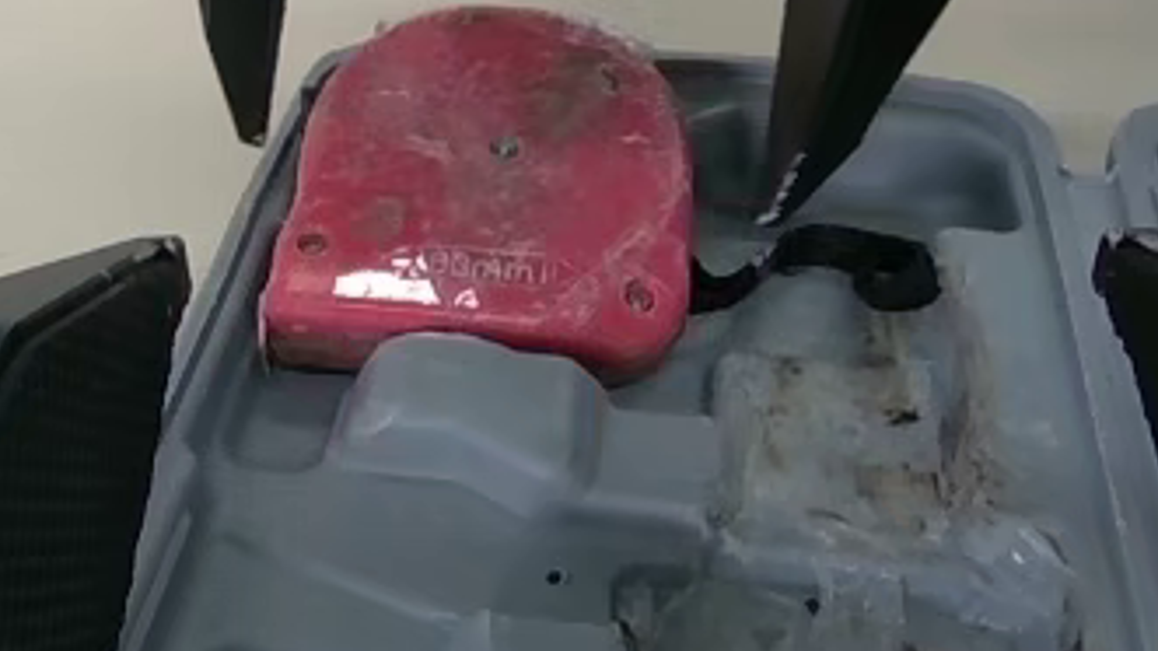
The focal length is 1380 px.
Quick check: the red tape measure wider than 3 centimetres? Yes or no?
Answer: Yes
So how far away from us is the red tape measure in this picture? I need it in cm. Tell me briefly.
Answer: 19.7 centimetres or so.
